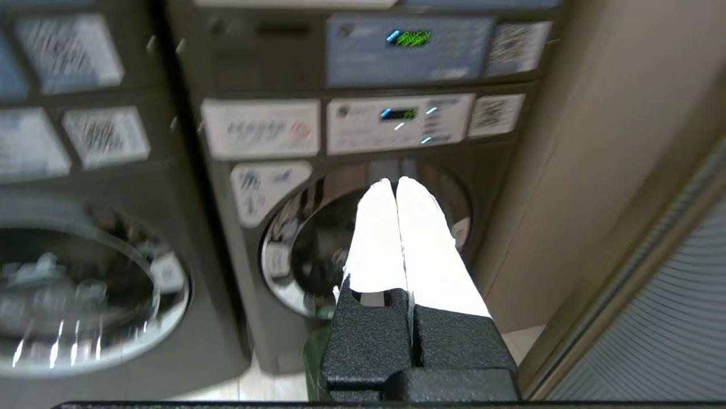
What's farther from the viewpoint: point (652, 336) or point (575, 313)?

Point (575, 313).

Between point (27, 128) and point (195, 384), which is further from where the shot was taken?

Point (195, 384).

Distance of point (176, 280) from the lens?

844 mm.

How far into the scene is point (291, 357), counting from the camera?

1151 mm.

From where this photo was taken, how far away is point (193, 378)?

1099 mm.

